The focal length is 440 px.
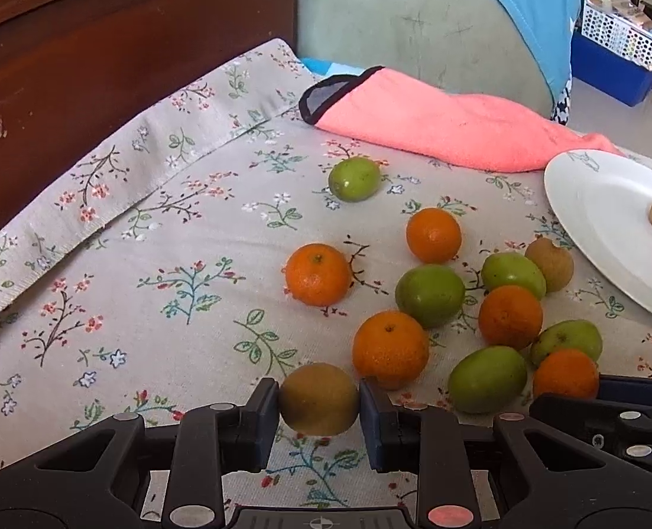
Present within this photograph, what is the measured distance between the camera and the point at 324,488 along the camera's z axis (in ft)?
0.52

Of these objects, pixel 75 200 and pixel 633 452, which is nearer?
pixel 633 452

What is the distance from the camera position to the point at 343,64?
0.48 metres

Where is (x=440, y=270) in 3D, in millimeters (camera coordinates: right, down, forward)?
(56, 3, 210)

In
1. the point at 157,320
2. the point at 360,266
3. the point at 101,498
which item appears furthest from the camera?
the point at 360,266

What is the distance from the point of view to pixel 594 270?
0.25 metres

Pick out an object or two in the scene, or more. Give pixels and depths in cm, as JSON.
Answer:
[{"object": "brown fruit", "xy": [319, 397], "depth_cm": 13.7}]

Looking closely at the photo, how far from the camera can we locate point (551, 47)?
38.6cm

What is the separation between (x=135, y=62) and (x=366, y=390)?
30.2 centimetres

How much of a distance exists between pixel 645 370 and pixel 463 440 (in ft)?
0.59

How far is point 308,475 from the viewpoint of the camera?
0.16 meters

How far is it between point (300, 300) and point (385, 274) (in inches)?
2.04

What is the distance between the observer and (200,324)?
213mm

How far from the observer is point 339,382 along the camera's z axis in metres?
0.14

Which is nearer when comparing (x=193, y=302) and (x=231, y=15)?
(x=193, y=302)

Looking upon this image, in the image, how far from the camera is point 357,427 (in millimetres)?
178

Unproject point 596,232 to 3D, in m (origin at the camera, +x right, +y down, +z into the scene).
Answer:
(0.190, -0.024, 0.270)

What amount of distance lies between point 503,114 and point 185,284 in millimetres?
301
